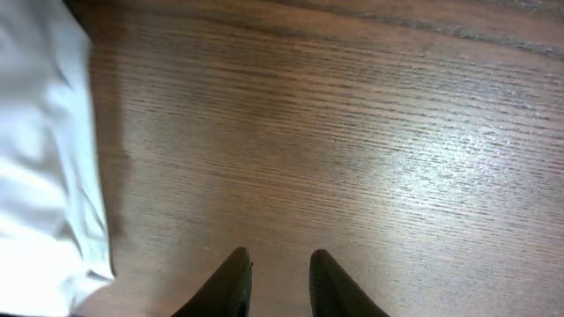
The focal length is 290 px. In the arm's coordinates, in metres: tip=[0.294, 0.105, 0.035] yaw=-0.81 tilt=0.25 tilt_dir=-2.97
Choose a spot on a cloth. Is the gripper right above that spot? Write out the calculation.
Cloth: pixel (40, 92)
Where the gripper would land: (293, 173)
Offset right in the picture ~ -0.110 m
Offset up in the picture ~ 0.035 m
Picture right, in the arm's axes = (cos(yaw), sin(yaw)) = (cos(-0.81), sin(-0.81)) = (0.689, -0.724)
Picture up, in the arm's axes = (-sin(yaw), cos(yaw)) = (0.724, 0.689)
Move = offset right * picture right + offset up * picture up = -0.110 * (0.689, -0.724) + 0.035 * (0.724, 0.689) = (-0.050, 0.104) m
Target = tip + move = (0.294, 0.105) + (-0.050, 0.104) = (0.244, 0.209) m
Distance to move = sqrt((-0.050)**2 + 0.104**2) = 0.115 m
Lined up (within 0.02 m)? 0.115 >= 0.02, so no
